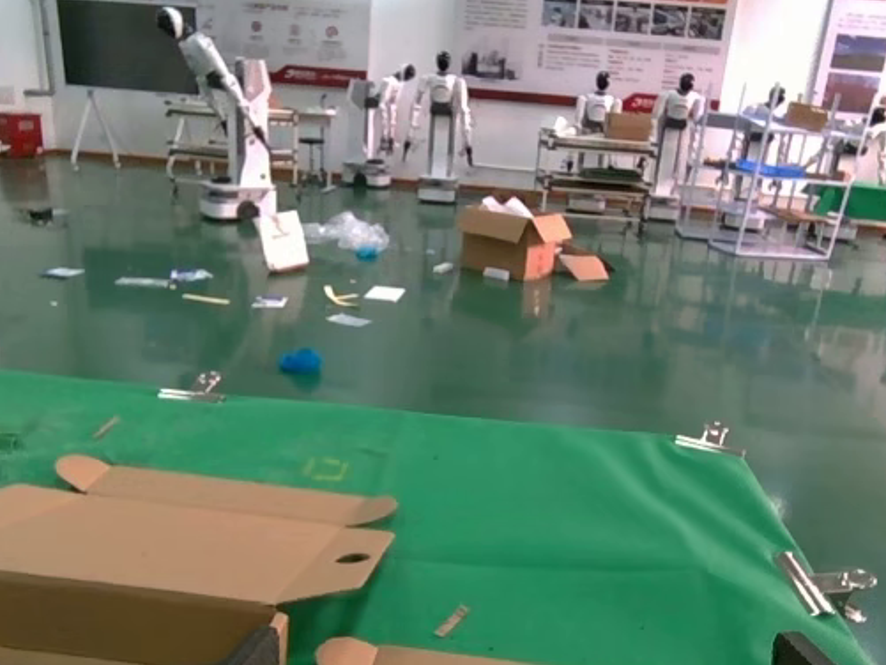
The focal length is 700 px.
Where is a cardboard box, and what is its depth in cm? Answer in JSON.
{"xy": [625, 126], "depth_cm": 599.1}
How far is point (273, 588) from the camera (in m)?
0.427
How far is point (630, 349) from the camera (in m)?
3.389
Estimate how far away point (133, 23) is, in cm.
629.5
